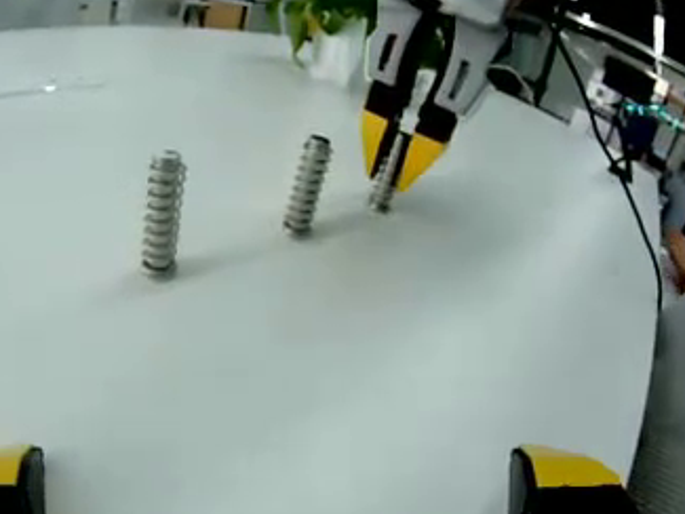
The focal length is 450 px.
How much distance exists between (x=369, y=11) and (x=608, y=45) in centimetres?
605.1

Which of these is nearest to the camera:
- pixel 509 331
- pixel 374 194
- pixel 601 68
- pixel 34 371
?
pixel 34 371

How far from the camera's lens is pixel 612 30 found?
479.6 centimetres

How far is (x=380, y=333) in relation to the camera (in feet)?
0.682

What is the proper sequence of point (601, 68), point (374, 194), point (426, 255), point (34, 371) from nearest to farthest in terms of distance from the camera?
1. point (34, 371)
2. point (426, 255)
3. point (374, 194)
4. point (601, 68)

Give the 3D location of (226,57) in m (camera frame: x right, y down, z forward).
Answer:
(-0.201, -0.368, 0.742)

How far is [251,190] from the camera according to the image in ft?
0.973

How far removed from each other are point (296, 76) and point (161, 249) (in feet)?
1.976

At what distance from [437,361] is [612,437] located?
10.9cm

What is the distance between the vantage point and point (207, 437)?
0.135 meters

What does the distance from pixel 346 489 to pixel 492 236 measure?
262 mm

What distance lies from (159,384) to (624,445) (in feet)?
0.745

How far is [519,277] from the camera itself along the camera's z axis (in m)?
0.305

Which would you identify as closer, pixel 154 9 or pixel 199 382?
pixel 199 382

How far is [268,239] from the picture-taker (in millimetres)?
250

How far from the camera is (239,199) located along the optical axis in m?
0.282

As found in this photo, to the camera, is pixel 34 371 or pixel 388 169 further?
pixel 388 169

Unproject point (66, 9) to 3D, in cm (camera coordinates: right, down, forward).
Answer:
(-63.3, -61.1, 79.9)

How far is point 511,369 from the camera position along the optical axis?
0.213 m

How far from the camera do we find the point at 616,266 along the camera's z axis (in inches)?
15.69

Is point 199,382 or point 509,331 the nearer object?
point 199,382

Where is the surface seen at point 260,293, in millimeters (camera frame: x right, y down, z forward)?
(-39, 17, 208)

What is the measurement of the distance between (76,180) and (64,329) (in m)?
0.140
